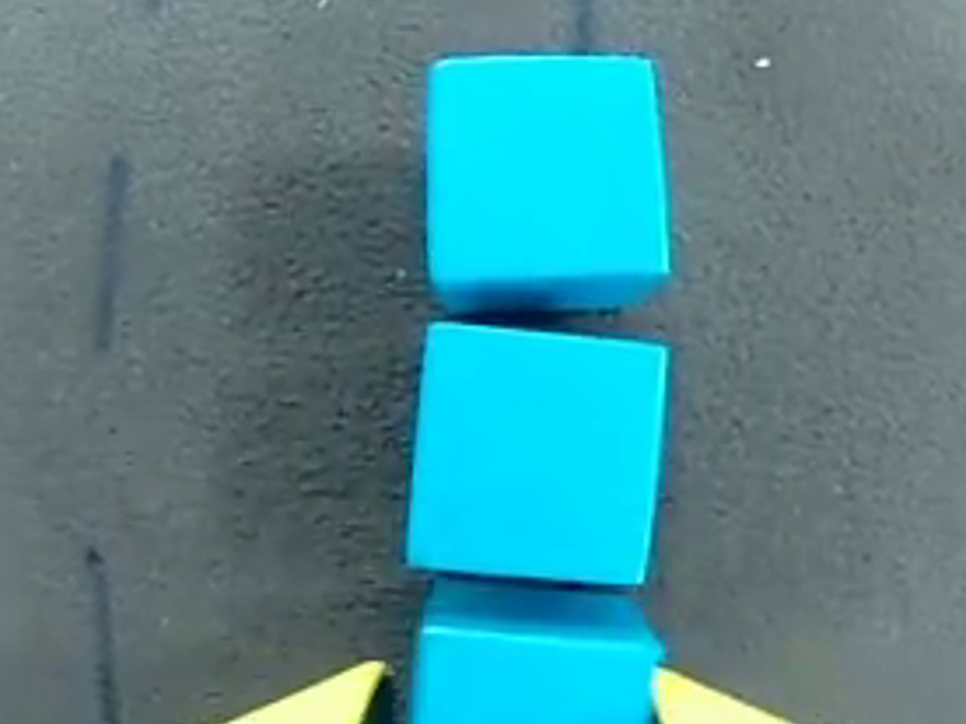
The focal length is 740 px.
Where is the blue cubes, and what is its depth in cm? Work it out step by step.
Position in the image: (547, 180)
Endpoints: (425, 183), (666, 183)
Size in pixels = 666 - 425 = 241 px
Physical size ≈ 3.0 cm
Distance from the camera = focal length · physical size / size in pixels = 740 · 3.0 / 241 = 9.2 cm
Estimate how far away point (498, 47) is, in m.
0.118
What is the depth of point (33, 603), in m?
0.112
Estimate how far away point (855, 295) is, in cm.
11.8
